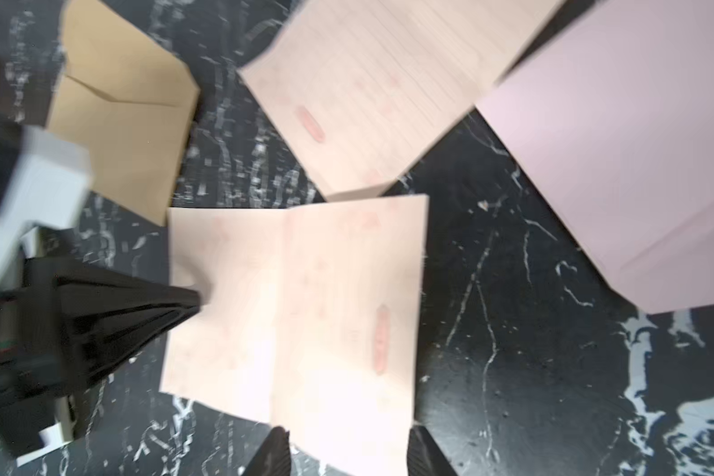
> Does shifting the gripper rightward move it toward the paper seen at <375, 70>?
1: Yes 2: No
1
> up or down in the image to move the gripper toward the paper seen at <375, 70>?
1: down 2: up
2
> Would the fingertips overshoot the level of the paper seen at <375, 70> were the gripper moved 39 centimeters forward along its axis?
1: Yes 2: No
1
